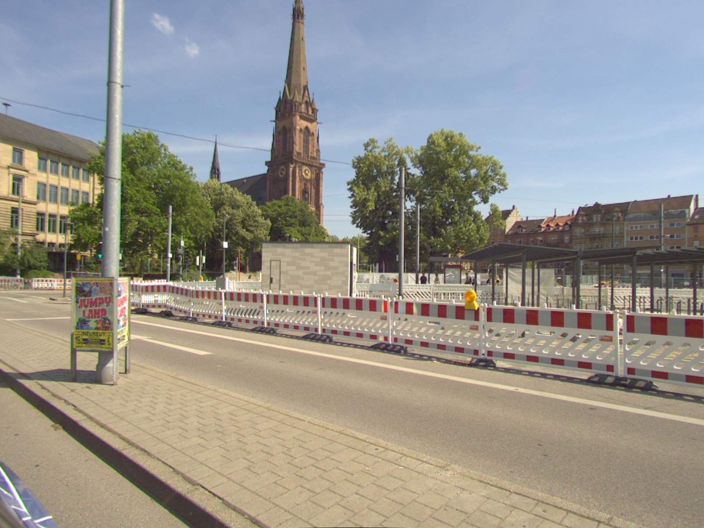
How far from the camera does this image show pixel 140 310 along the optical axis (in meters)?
21.7

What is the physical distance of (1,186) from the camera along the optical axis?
59745 mm

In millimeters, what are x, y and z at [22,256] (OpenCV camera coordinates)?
(-38193, -823, 51280)

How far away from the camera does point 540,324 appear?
7.25 m

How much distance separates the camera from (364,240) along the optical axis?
63667mm

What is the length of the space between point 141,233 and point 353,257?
45.0 metres

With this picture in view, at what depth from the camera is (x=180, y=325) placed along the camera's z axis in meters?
13.7

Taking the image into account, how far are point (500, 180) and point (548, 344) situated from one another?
49948 mm

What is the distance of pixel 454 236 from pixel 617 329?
50.0 metres

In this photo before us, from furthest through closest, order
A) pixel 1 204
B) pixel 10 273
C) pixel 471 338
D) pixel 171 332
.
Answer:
pixel 1 204
pixel 10 273
pixel 171 332
pixel 471 338

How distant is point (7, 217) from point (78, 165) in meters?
14.6

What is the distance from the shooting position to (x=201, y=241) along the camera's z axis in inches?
2530

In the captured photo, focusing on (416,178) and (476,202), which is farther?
(416,178)

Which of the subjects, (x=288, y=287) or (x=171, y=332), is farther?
(x=288, y=287)

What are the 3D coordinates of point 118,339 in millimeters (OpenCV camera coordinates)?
(-5311, 1661, 10046)

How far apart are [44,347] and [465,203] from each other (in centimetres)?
5128

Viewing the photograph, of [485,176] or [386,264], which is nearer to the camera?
[485,176]

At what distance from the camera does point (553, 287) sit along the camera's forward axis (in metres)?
21.8

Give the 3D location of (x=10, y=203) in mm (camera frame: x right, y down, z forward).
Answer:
(-46950, -8128, 60820)

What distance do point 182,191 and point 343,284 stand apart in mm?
47950

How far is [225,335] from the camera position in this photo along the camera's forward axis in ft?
38.4

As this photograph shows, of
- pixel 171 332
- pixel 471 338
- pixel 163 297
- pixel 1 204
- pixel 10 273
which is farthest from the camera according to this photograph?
pixel 1 204

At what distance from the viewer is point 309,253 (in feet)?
59.4
